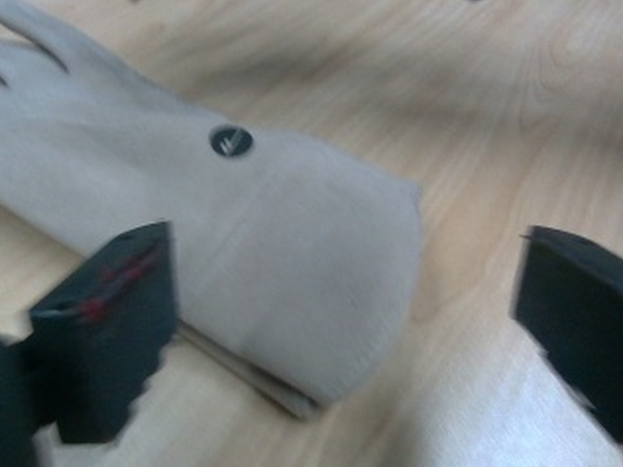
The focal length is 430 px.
depth separation the small dark round logo near (230,142) to the spot at pixel (384,42) (centimetres): 10.5
real distance the small dark round logo near (230,142) to the spot at pixel (453,440) (centimetres): 12.5
Euclidean distance the tan glove near (215,224) to the spot at pixel (449,401) (centimetres): 9.2
distant one of the tan glove near (215,224), the spot at pixel (466,185): spot at pixel (466,185)
how much farther the spot at pixel (453,440) is than the spot at pixel (590,312) (centimetres): 4.6
closest between the spot at pixel (219,187) and the spot at pixel (449,401): spot at pixel (449,401)
depth at the spot at pixel (173,148) (centimetres): 16.2
